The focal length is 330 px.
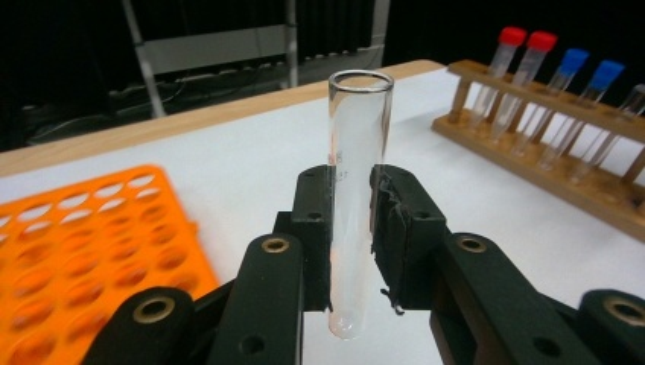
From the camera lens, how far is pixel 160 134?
1.417ft

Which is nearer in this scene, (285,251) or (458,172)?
(285,251)

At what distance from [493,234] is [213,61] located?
5.570 ft

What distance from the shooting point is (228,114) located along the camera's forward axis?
0.486 meters

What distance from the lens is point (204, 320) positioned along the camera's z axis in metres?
0.065

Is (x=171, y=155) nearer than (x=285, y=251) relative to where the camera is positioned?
No

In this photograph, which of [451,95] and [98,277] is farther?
[451,95]

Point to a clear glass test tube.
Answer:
[355, 198]

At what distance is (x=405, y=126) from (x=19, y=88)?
193.8 cm

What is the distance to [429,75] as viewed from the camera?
0.584 m

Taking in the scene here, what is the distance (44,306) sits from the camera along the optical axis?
6.67 inches

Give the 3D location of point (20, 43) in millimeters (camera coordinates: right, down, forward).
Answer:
(-1264, -586, 1375)

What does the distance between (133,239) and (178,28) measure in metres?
1.851

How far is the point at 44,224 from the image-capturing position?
0.704 feet

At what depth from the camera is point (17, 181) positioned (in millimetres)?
319

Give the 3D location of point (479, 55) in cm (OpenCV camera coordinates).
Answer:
(53.9, -43.9, 112.6)

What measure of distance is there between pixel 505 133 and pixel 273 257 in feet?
1.350

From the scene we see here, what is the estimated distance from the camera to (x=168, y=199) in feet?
0.773
